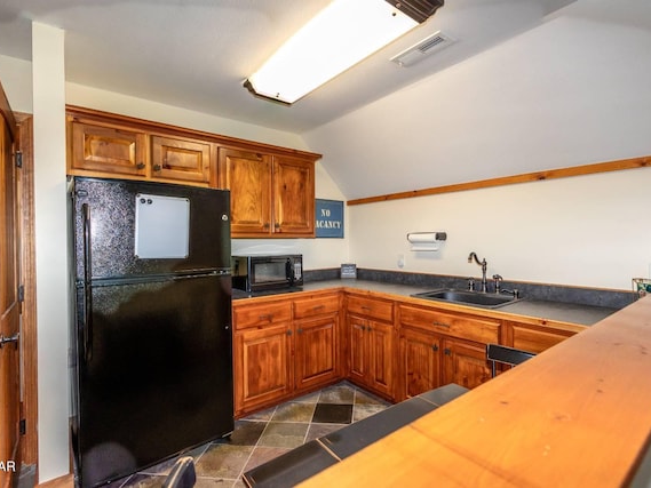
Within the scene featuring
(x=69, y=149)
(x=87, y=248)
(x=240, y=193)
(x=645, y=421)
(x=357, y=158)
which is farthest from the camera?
(x=357, y=158)

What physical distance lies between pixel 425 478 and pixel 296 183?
112 inches

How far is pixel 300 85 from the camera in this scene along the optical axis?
80.2 inches

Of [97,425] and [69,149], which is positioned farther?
[69,149]

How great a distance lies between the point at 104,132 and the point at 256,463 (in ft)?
7.54

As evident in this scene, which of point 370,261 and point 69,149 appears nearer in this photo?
point 69,149

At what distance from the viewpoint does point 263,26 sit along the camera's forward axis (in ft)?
5.54

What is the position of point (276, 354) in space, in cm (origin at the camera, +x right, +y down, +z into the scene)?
(-38, 87, 258)

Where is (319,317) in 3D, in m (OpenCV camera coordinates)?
(-0.05, 0.63, 2.83)

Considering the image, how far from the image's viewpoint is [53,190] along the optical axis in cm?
177

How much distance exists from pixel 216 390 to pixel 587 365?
204 centimetres

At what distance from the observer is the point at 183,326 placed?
6.49 ft

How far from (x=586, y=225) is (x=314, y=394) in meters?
2.39

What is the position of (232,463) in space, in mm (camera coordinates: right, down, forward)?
(-559, 1328, 1992)

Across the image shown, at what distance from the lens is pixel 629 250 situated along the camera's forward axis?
1948mm

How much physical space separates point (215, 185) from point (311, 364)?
5.45ft

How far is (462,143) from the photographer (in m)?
2.47

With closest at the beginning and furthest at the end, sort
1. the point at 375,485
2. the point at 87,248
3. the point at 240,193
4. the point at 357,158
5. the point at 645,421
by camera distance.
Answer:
the point at 375,485
the point at 645,421
the point at 87,248
the point at 240,193
the point at 357,158

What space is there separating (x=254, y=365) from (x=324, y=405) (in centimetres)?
67

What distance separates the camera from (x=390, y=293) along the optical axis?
2640 millimetres

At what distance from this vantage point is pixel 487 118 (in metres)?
2.21

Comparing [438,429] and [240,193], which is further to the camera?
[240,193]

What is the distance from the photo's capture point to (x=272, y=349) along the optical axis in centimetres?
256
